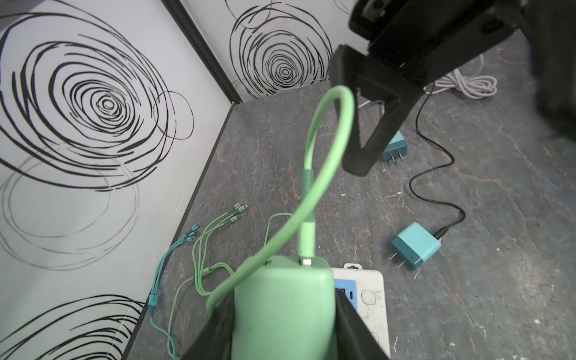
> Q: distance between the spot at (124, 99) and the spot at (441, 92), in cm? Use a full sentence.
A string stretched from the spot at (124, 99) to the spot at (441, 92) would measure 65.7 centimetres.
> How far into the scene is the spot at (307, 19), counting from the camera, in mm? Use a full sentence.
Relative to the camera, the spot at (307, 19) sits at a depth of 506 millimetres.
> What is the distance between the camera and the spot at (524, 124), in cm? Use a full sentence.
From where the picture was taken, the spot at (524, 124) is about 30.7 centimetres away.
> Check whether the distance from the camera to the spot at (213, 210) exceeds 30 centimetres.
Yes.
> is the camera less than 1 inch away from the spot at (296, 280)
No.
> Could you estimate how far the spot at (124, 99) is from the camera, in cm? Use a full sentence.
Looking through the camera, the spot at (124, 99) is about 43.9 centimetres away.
